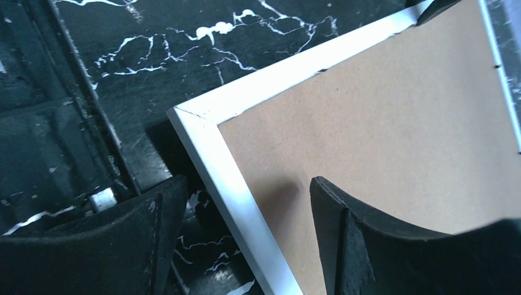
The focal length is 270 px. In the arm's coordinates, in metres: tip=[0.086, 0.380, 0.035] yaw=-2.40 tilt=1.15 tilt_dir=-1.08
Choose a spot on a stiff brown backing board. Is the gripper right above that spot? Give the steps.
Stiff brown backing board: at (391, 125)
Spot straight below the gripper: (246, 181)
Offset right in the image ≈ 0.144 m
Offset up in the image ≈ 0.055 m
Image right, in the arm's axes = (cos(yaw), sin(yaw)) = (cos(-2.40), sin(-2.40)) = (-0.737, -0.675)
Image up, in the arm's axes = (-sin(yaw), cos(yaw)) = (0.675, -0.737)
Move = offset right × image right + offset up × image up = 0.144 × (-0.737, -0.675) + 0.055 × (0.675, -0.737) = (-0.069, -0.138) m
Goal = tip + move = (0.086, 0.380) + (-0.069, -0.138) = (0.017, 0.242) m
Distance to move = √((-0.069)² + (-0.138)²) = 0.154 m
Lined up (within 0.02 m)? 0.154 ≥ 0.02, so no
